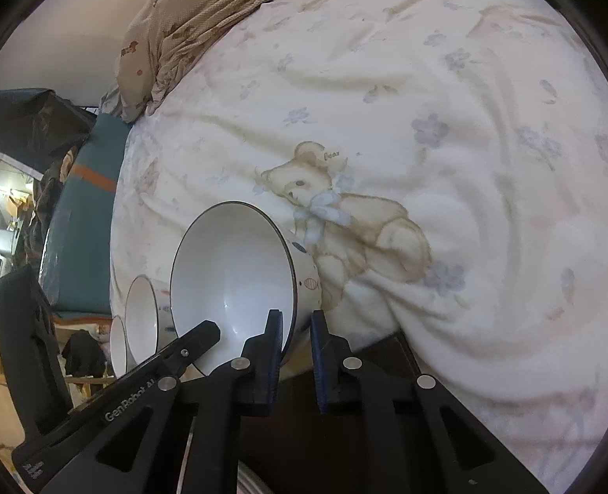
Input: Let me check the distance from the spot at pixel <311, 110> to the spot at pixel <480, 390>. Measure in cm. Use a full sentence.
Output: The actual distance between the spot at pixel <311, 110> and the spot at pixel <480, 390> is close to 22.2 centimeters.
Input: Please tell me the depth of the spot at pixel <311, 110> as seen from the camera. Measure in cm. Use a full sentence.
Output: The depth of the spot at pixel <311, 110> is 17.4 centimeters.
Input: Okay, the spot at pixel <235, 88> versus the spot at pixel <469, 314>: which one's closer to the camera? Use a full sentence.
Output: The nearer to the camera, of the spot at pixel <235, 88> and the spot at pixel <469, 314>, is the spot at pixel <469, 314>.
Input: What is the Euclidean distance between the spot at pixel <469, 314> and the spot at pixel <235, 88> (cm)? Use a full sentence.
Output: The spot at pixel <469, 314> and the spot at pixel <235, 88> sit about 33.5 centimeters from each other.
